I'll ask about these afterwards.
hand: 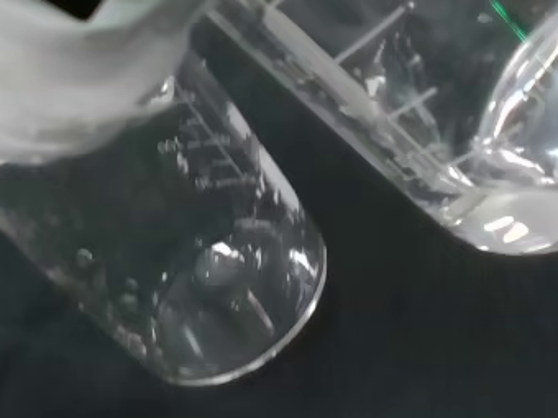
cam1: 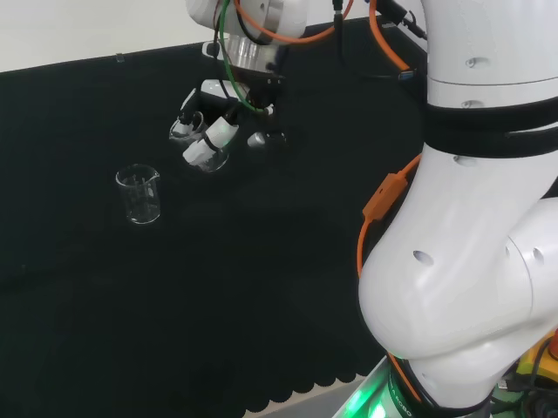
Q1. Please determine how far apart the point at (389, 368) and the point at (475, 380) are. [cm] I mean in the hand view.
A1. About 2.3 cm.

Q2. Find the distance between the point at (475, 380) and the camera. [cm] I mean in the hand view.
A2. About 23.3 cm.

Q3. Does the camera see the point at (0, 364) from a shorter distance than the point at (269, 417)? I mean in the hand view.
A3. No.

